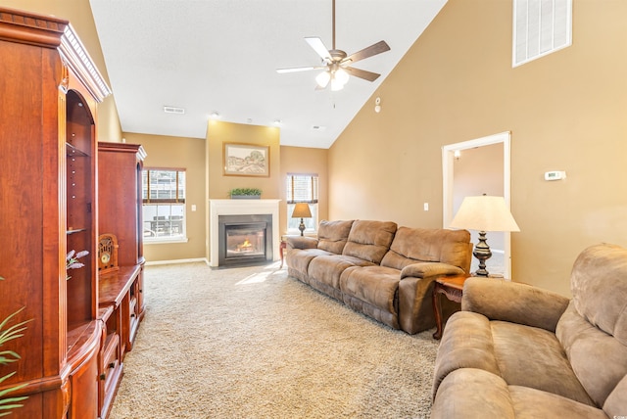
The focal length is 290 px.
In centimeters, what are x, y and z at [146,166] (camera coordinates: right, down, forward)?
(-343, -87, 602)

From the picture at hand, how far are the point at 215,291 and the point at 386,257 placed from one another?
2.46 m

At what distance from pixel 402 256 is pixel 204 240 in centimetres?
460

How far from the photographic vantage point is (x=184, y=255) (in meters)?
6.35

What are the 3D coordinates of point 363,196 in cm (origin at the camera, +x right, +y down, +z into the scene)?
(106, -28, 614)

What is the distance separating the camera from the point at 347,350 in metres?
2.46

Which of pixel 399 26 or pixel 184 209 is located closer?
pixel 399 26

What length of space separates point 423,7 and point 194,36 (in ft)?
10.4

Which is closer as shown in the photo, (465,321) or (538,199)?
(465,321)

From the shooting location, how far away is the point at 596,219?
2768mm

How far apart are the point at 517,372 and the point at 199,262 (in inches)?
235

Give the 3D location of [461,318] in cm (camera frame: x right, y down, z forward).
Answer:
(93, 68, 184)

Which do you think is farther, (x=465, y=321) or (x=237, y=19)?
(x=237, y=19)

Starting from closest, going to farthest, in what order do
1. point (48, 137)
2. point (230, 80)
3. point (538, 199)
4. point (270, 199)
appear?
1. point (48, 137)
2. point (538, 199)
3. point (230, 80)
4. point (270, 199)

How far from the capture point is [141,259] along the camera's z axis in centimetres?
314

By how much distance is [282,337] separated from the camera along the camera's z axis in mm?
2730

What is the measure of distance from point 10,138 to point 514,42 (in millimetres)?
4442

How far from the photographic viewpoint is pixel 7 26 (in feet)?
3.26

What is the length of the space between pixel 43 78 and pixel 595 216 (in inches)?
159

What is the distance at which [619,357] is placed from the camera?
114cm

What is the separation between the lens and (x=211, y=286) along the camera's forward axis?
4.49 meters

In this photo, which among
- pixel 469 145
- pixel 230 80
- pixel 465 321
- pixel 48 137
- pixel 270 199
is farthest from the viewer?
pixel 270 199

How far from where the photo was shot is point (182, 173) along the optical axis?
641 cm
